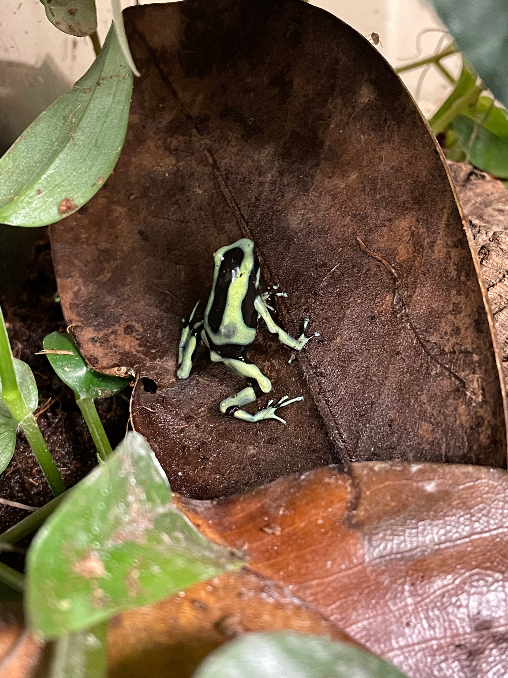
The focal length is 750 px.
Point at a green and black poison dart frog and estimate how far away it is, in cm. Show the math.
Location: (236, 329)
Opposite edges: (228, 246), (247, 421)
Size in pixels = √((247 - 228)² + (421 - 246)²) = 176 px
Real size ≈ 3.9 cm
Depth = focal length × real size / size in pixels = 750 × 3.9 / 176 = 16.6 cm
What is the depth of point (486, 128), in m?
0.20
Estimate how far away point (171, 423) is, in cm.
16.1
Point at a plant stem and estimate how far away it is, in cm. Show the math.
Location: (43, 453)
Opposite edges: (26, 416), (61, 493)
Size in pixels = √((61 - 26)² + (493 - 416)²) = 85 px
Real size ≈ 1.7 cm
Depth = focal length × real size / size in pixels = 750 × 1.7 / 85 = 15.0 cm
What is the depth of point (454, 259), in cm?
14.3
